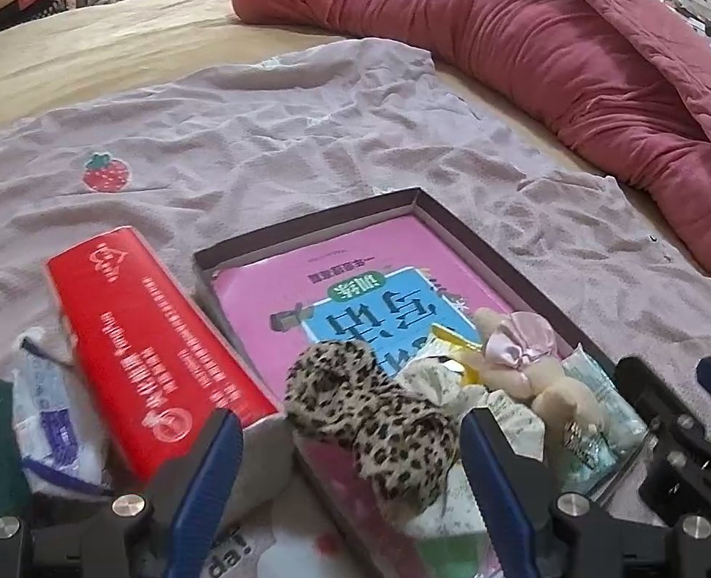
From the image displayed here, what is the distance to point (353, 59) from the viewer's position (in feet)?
2.16

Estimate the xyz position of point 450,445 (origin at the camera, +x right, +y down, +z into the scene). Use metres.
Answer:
(0.045, 0.073, 0.199)

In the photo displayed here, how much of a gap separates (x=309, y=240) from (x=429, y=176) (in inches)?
7.21

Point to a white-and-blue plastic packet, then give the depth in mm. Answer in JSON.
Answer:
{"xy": [54, 422], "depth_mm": 208}

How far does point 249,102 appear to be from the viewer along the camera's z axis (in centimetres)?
57.7

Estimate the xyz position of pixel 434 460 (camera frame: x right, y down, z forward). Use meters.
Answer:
(0.035, 0.076, 0.188)

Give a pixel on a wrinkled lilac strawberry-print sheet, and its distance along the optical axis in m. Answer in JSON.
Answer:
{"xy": [288, 151], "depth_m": 0.479}

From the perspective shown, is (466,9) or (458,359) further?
(466,9)

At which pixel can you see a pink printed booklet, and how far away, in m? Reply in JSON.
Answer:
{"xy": [361, 268], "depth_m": 0.369}

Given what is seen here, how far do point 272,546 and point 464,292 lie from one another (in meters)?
0.25

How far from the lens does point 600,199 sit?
1.554 ft

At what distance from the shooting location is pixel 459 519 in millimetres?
179

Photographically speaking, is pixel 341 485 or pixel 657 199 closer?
pixel 341 485

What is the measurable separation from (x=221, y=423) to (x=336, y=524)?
0.15 meters

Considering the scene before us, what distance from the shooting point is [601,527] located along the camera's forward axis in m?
0.07

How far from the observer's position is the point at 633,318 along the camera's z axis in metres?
0.37

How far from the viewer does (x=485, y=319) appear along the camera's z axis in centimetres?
27.0

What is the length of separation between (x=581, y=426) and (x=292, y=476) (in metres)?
0.17

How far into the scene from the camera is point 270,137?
511 mm

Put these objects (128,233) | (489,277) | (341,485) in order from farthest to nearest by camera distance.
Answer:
(489,277) → (128,233) → (341,485)
